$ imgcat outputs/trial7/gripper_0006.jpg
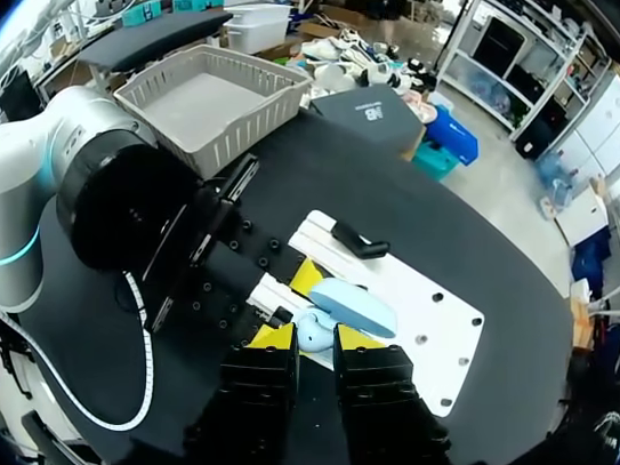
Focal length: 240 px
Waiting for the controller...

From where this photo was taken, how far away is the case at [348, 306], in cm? 10.3
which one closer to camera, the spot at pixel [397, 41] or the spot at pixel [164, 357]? spot at pixel [164, 357]
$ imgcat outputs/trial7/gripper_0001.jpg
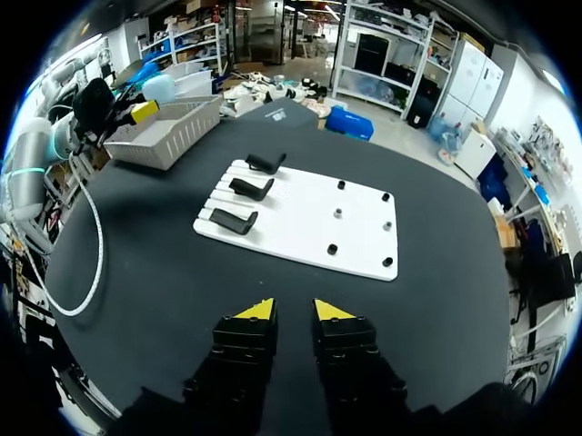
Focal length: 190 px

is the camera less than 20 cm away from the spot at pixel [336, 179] No
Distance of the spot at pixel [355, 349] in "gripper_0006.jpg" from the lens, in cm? 8.6
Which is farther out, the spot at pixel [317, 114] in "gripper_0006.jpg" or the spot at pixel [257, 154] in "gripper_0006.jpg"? spot at pixel [317, 114] in "gripper_0006.jpg"
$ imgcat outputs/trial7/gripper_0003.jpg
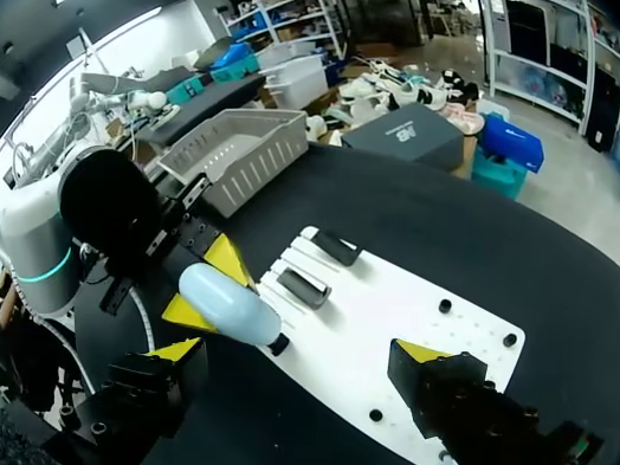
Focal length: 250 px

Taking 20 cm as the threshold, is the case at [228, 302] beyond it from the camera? No
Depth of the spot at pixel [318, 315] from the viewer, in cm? 25.0
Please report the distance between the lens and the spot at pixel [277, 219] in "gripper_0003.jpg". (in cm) 37.5
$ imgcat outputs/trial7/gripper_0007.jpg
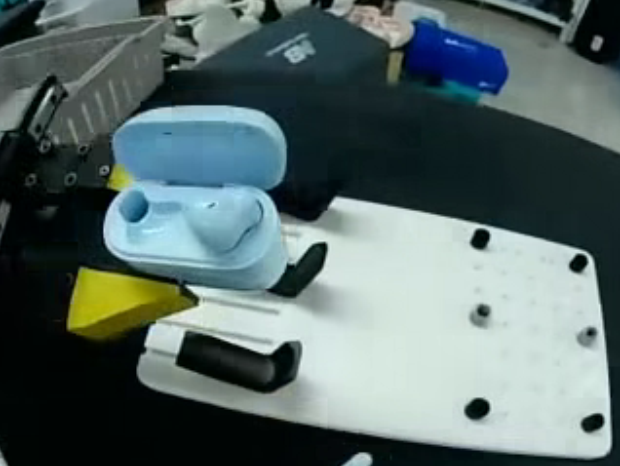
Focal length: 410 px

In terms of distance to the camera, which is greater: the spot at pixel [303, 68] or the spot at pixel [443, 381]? spot at pixel [303, 68]
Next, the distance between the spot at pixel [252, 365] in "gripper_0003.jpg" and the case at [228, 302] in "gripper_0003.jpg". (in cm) 18.0
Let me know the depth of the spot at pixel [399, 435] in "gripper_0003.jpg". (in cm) 15.1
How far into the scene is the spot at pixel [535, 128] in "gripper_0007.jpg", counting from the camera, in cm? 37.8
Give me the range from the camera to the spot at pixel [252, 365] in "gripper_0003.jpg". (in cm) 23.9
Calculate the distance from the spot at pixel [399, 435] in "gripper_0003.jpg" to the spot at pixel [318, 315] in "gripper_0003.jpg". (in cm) 14.9
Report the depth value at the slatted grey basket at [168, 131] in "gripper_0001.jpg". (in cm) 28.3
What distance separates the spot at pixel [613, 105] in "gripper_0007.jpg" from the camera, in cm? 188.5
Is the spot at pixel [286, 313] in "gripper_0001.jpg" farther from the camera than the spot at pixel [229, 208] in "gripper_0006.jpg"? Yes
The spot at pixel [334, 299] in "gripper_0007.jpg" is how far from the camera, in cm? 24.8
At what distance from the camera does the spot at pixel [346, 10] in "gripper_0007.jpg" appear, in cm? 89.7
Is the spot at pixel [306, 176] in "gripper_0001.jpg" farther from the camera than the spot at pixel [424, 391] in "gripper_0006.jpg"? Yes
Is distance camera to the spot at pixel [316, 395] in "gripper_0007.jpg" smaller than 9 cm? No
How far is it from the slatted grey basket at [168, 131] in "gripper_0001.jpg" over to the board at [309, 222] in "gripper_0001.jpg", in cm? 32.6
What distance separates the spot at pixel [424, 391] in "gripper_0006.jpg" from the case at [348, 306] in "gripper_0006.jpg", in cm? 23.4
